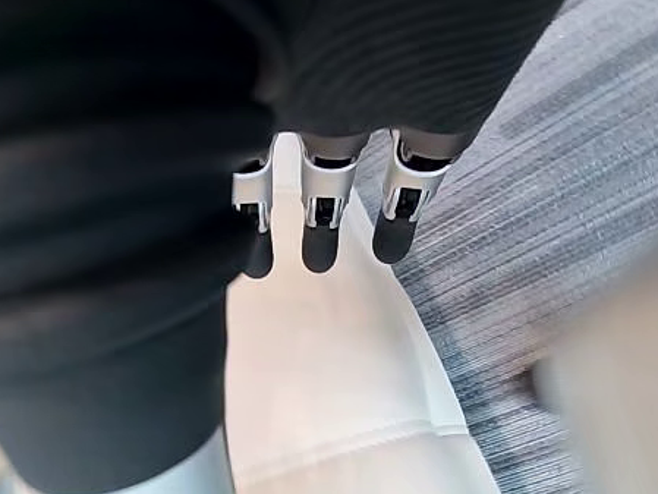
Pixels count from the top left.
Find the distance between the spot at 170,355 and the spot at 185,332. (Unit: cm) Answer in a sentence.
The actual distance between the spot at 170,355 and the spot at 185,332 is close to 0.4 cm.
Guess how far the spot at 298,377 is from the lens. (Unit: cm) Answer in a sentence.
The distance between the lens and the spot at 298,377 is 28.3 cm.
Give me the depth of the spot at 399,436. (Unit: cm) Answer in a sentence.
Along the camera's viewing axis, the spot at 399,436 is 29.7 cm out.
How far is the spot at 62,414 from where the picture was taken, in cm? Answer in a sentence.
From where the picture was taken, the spot at 62,414 is about 5.7 cm away.
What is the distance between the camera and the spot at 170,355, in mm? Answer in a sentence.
The camera sees the spot at 170,355 at a depth of 61 mm.
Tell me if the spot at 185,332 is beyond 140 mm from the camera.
Nope
